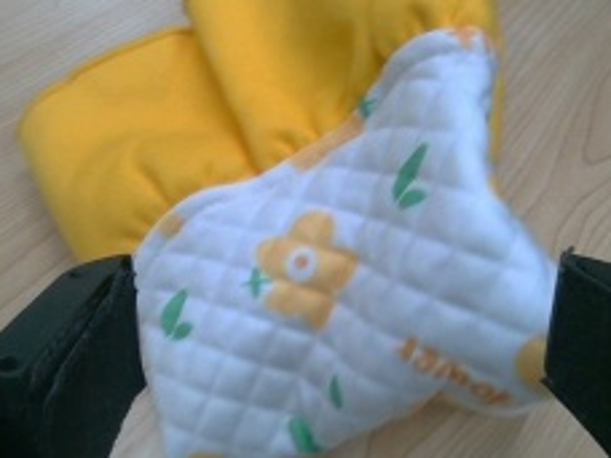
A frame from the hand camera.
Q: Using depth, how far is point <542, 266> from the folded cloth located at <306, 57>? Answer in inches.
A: 3.8
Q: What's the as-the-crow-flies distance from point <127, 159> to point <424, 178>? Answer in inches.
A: 3.7
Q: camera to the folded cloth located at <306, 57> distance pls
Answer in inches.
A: 7.0
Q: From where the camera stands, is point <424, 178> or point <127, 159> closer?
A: point <424, 178>
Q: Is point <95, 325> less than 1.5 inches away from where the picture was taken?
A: Nope
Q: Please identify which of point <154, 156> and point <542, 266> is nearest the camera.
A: point <542, 266>
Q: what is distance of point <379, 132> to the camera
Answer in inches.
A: 6.0
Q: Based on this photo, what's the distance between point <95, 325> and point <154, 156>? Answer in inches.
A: 4.1
